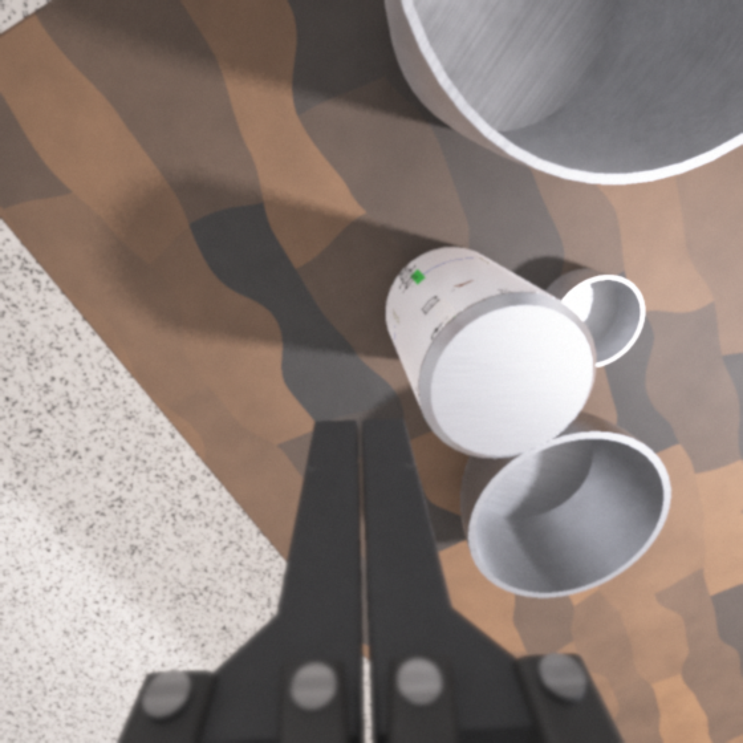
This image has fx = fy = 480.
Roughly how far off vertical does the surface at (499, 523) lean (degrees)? 28
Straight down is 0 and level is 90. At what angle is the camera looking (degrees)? 25
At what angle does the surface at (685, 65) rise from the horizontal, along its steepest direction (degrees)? 81
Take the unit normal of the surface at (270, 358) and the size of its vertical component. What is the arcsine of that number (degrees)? 90
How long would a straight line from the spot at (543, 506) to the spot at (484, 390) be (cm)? 21
